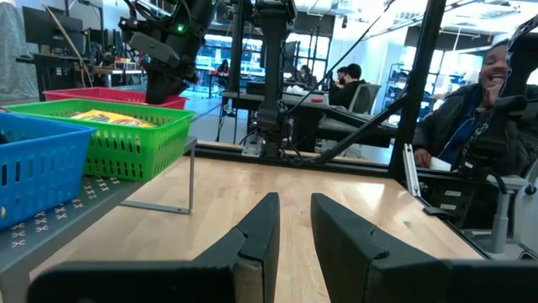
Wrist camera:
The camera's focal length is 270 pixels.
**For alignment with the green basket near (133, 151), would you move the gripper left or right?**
Left.

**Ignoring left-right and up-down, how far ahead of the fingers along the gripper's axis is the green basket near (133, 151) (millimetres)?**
Approximately 140 mm.

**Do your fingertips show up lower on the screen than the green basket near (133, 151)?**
Yes.

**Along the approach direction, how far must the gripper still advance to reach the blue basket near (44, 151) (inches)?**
Approximately 2.8 in.

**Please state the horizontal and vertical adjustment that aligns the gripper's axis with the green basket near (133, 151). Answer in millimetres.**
Left 139 mm, down 28 mm.

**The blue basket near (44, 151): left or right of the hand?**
Left.

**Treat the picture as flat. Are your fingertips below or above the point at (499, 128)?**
Below.

